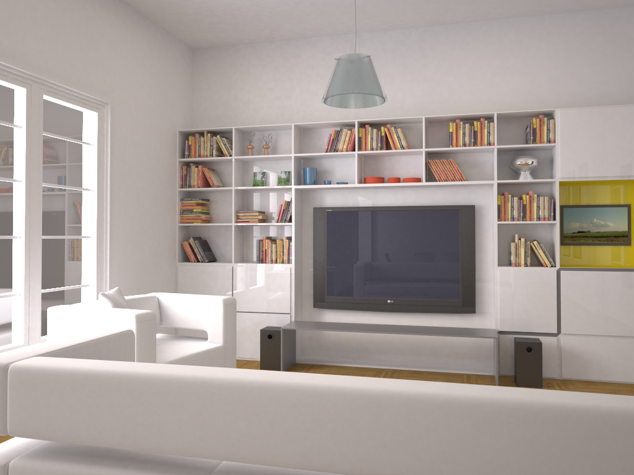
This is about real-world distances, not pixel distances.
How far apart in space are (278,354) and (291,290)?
69 centimetres

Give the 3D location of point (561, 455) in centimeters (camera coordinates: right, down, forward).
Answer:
(65, 61, 147)

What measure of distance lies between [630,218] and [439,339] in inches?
83.5

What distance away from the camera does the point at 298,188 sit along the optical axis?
5694mm

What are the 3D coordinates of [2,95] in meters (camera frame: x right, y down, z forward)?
(-2.19, -0.91, 3.82)

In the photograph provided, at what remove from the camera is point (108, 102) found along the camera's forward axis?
4834mm

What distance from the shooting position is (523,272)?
5080mm

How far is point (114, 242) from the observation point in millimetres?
4952

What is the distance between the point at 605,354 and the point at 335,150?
316 centimetres

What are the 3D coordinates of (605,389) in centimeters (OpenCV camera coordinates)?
(244, 139, 465)

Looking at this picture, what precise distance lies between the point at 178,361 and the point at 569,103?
4342 millimetres

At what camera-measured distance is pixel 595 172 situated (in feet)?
16.2

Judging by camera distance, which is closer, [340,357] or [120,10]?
[120,10]

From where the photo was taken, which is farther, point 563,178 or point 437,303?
point 437,303

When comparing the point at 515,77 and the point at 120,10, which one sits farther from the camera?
the point at 515,77

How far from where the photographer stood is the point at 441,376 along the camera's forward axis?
5.11 m

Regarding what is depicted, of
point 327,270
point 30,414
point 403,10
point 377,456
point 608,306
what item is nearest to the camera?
point 377,456

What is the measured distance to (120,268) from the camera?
198 inches

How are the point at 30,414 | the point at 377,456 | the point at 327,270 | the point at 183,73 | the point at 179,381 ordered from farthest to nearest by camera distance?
the point at 183,73 > the point at 327,270 > the point at 30,414 > the point at 179,381 > the point at 377,456

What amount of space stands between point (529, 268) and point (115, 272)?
12.5ft

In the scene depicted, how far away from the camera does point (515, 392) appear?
61.6 inches

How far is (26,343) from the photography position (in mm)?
3966

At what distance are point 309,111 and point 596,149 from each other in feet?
9.47
